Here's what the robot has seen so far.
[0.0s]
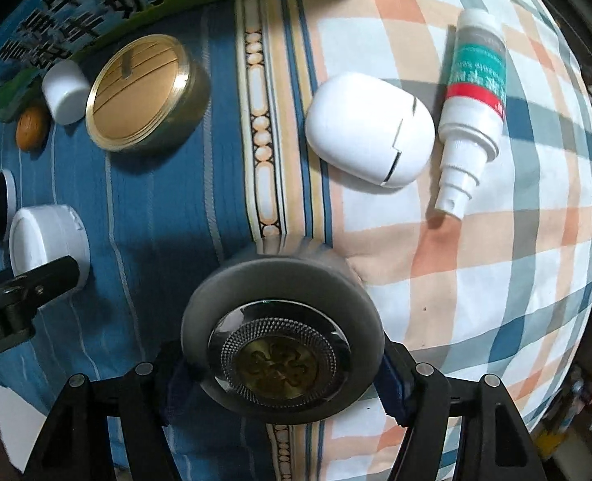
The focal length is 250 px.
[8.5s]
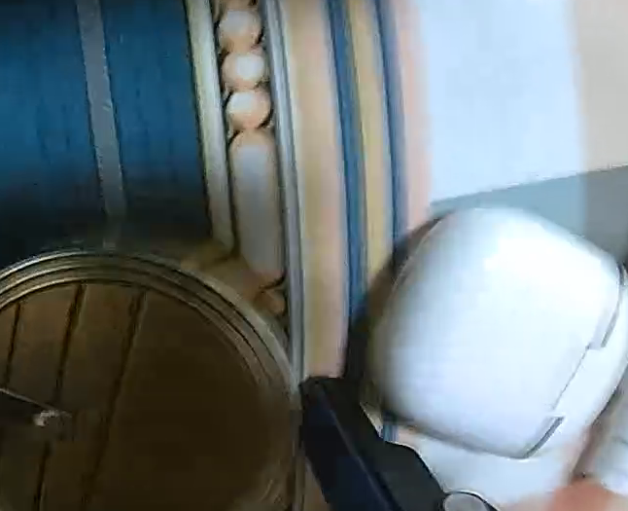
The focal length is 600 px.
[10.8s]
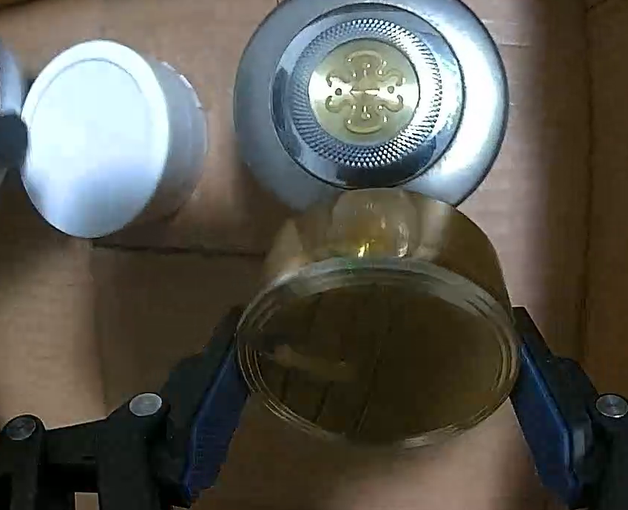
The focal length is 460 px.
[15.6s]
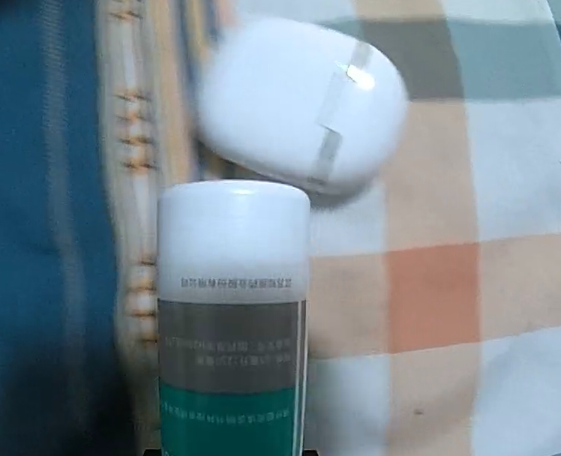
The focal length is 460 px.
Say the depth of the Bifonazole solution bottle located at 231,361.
85 mm
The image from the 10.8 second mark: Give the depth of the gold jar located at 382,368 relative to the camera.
94 mm
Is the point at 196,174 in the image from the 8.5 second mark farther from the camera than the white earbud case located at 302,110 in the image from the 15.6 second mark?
no
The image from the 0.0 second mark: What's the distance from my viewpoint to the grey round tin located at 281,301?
70 mm
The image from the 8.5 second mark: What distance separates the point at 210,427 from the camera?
94 mm
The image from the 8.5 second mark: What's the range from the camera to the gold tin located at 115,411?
90 mm
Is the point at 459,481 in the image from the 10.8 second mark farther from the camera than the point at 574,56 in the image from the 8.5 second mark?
yes
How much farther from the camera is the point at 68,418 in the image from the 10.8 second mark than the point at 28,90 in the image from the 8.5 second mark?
97 mm
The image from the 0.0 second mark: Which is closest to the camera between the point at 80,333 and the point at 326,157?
the point at 326,157
